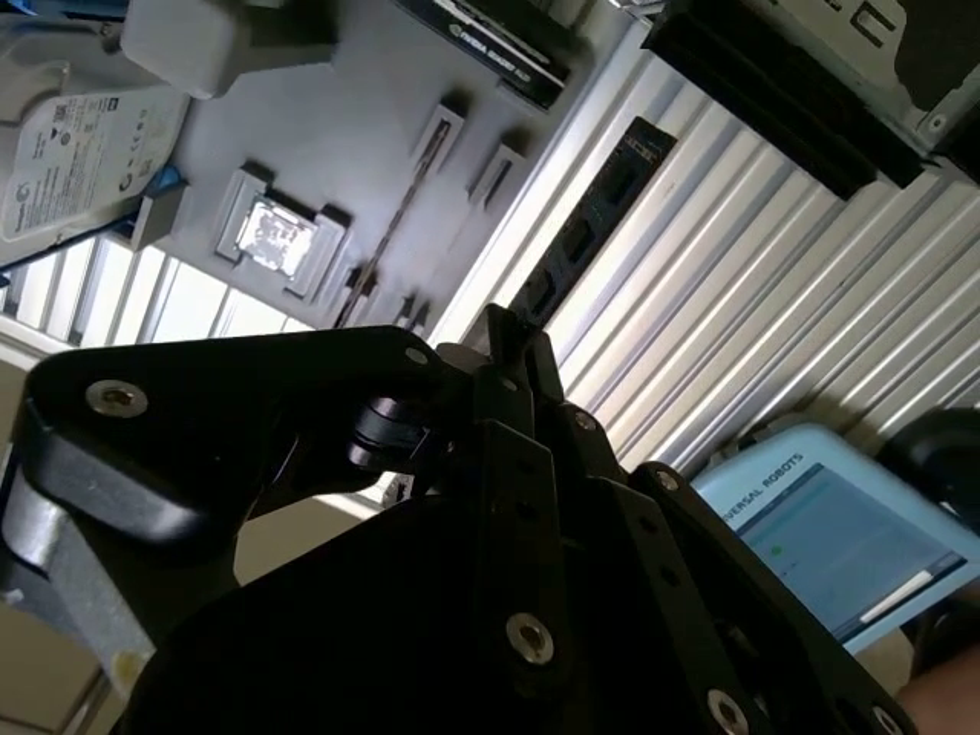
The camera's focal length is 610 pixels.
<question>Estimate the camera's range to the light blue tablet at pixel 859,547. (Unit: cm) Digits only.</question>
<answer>42.0</answer>
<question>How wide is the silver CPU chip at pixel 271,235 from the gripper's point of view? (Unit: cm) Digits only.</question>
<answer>3.8</answer>
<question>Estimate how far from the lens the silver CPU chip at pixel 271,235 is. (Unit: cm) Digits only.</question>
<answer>33.4</answer>
